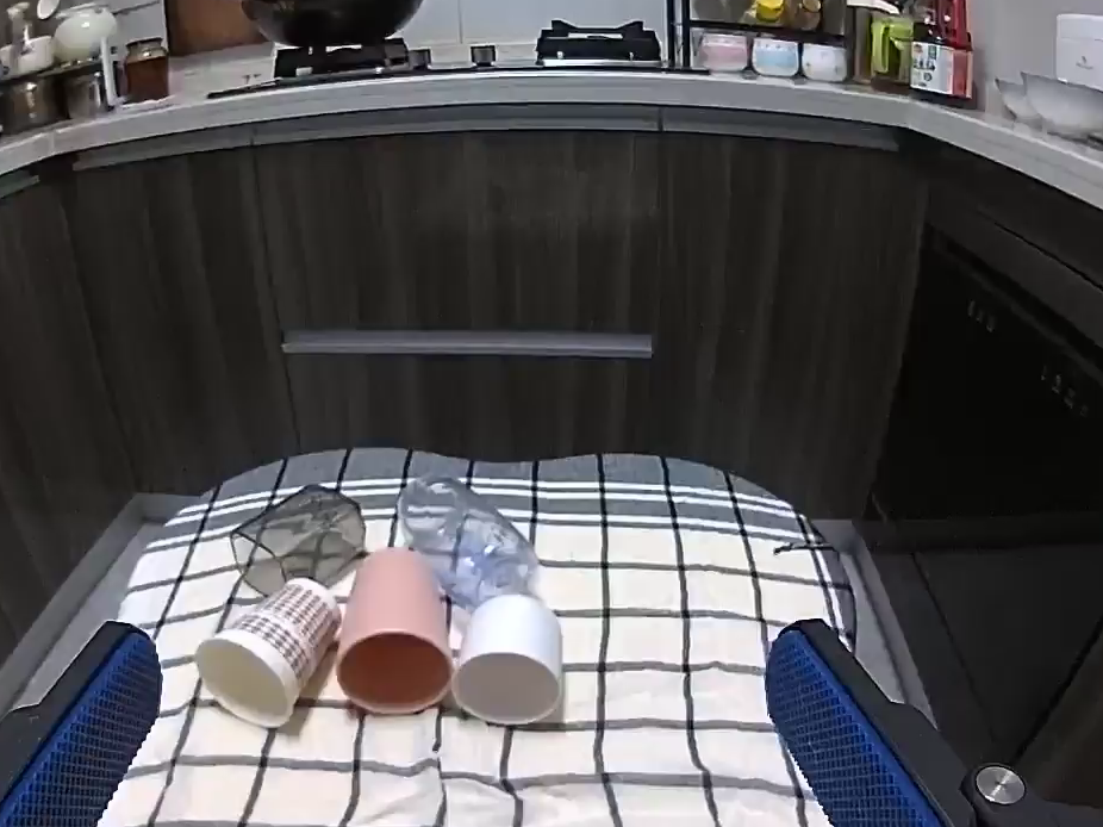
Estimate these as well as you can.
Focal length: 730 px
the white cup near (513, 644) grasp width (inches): 2.4
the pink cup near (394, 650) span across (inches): 2.6
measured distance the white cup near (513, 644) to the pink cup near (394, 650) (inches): 3.4
